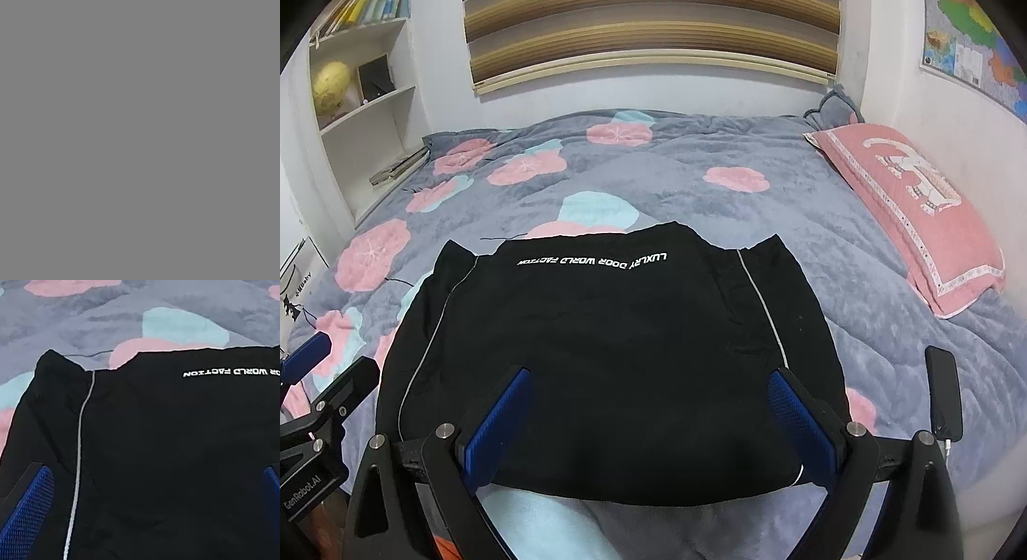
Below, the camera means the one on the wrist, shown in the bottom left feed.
[request] Quick one: depth of the grey quilt seen at (63, 297)? A rough figure will do. Spell it out.
[reply] Six hundred forty-one millimetres.
[request] What distance is there between the black garment seen at (208, 482) and the grey quilt seen at (63, 297)? A rough figure will do. Spell it out.
[reply] Five hundred thirty-nine millimetres.
[request] Along the viewing direction, how far away is the black garment seen at (208, 482)? A rough figure will do. Spell it out.
[reply] Two hundred sixty-eight millimetres.
[request] For pixel (71, 327) and pixel (152, 354), whose distance to the camera is larger?
[reply] Pixel (71, 327).
[request] Work out which of pixel (108, 416) and pixel (248, 327) is closer to the camera.
[reply] Pixel (108, 416).
[request] Distance of pixel (12, 323) from the lens? A rough figure will do. Spell it out.
[reply] Five hundred eighty-two millimetres.
